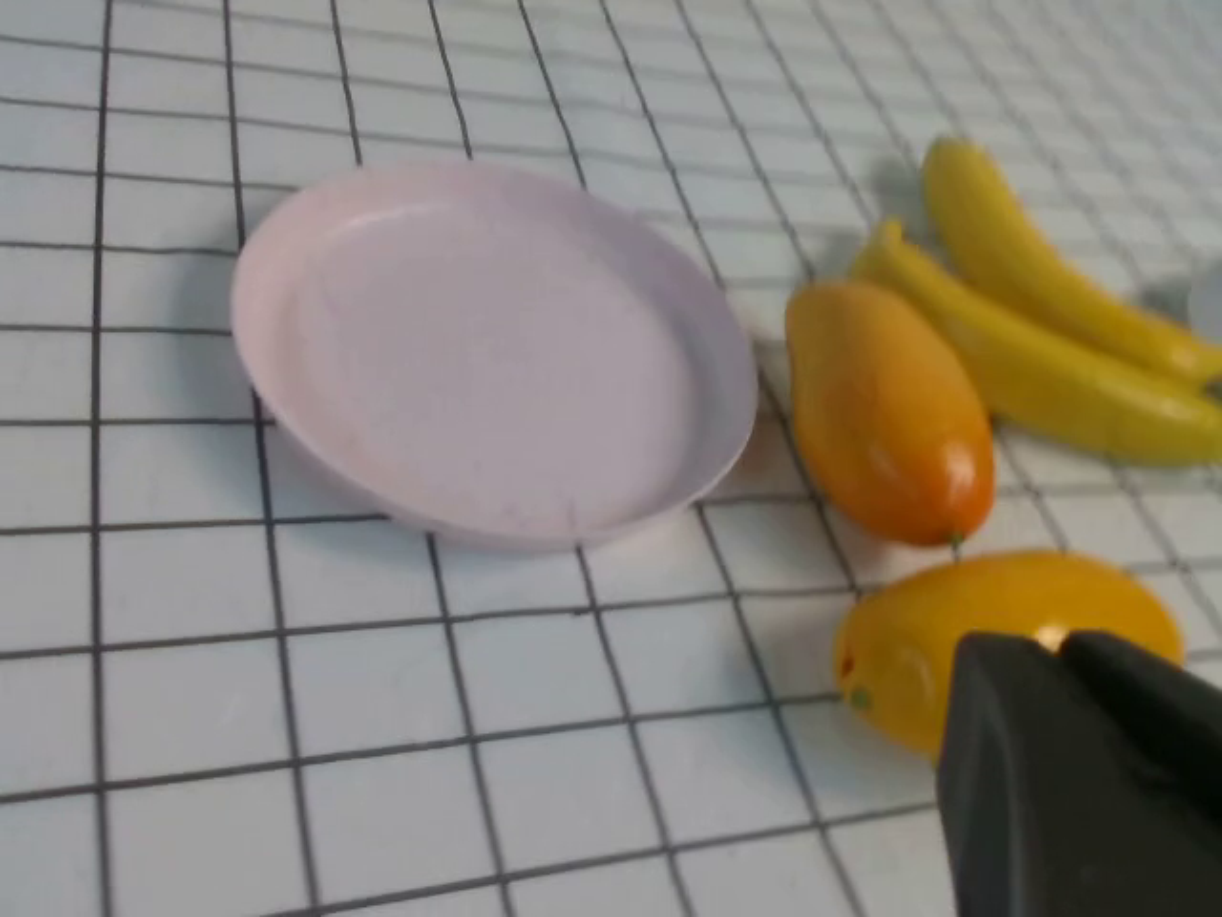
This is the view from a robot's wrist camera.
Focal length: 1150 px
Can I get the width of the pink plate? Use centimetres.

17.6

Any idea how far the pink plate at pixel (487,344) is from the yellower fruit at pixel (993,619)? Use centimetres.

19.1

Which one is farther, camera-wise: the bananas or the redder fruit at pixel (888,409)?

bananas

